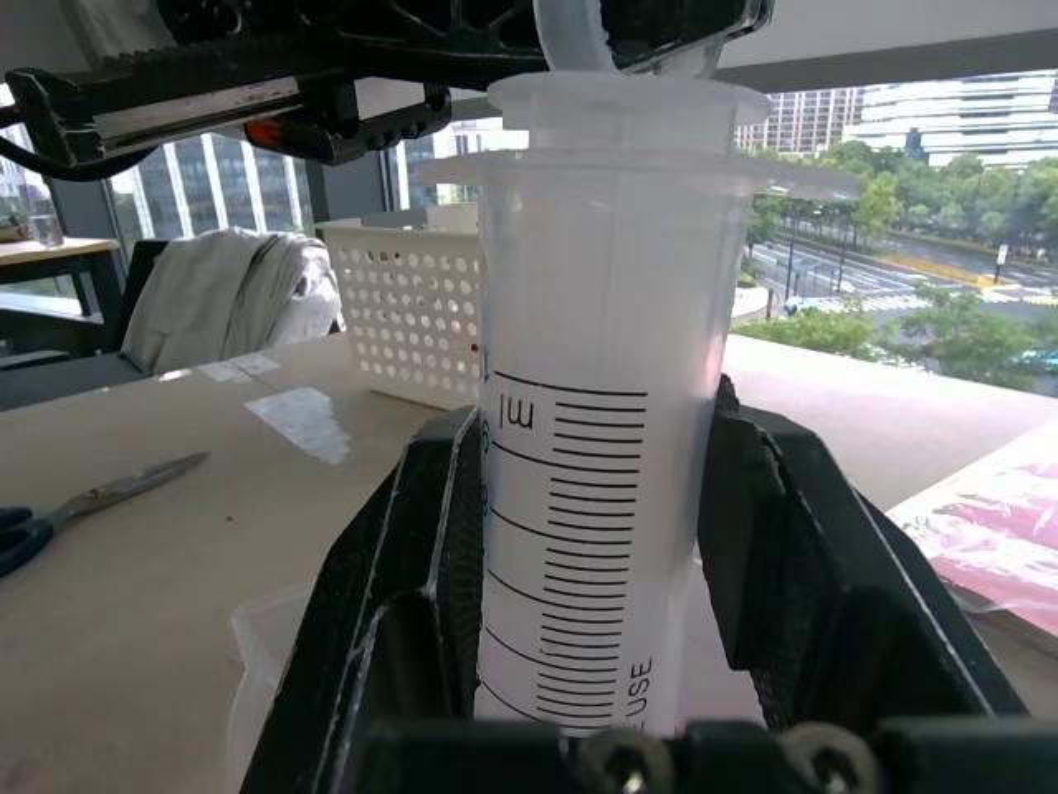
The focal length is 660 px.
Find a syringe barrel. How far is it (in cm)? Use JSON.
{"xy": [612, 268], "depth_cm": 7.9}
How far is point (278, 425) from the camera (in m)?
0.451
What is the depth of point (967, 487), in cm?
29.5
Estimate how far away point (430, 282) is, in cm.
41.9
